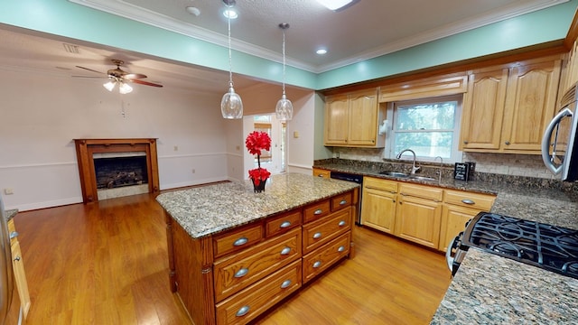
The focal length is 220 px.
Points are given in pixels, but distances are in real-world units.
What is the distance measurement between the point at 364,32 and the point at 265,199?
2.12 metres

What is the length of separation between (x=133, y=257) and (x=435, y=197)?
3.55 m

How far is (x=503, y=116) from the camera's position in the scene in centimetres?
222

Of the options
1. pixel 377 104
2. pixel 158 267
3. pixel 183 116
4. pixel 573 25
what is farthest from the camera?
pixel 183 116

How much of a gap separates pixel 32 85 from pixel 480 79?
6.74 meters

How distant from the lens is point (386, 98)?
3.06 m

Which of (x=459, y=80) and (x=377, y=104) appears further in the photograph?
(x=377, y=104)

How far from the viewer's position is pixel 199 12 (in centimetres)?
198

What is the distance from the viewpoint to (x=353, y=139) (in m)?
3.52

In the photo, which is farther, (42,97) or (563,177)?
(42,97)

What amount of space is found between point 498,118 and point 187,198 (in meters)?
3.15

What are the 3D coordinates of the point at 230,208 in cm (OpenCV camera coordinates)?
(-43, 34, 162)

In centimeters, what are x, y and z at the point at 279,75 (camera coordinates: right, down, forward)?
(-14, -125, 311)

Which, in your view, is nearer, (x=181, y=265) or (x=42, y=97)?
(x=181, y=265)

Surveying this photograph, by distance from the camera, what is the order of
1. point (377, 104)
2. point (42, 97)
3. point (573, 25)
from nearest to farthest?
point (573, 25)
point (377, 104)
point (42, 97)

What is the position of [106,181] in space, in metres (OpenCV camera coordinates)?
(-4.03, 0.41, 4.79)

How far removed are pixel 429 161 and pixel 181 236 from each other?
3.17m

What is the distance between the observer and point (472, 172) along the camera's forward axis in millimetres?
2600

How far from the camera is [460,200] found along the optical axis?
2324 millimetres

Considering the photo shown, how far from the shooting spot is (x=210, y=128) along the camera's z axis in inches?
238

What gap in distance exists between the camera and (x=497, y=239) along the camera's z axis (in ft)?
3.52

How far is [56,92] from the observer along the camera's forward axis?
400cm

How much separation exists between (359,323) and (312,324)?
36 centimetres
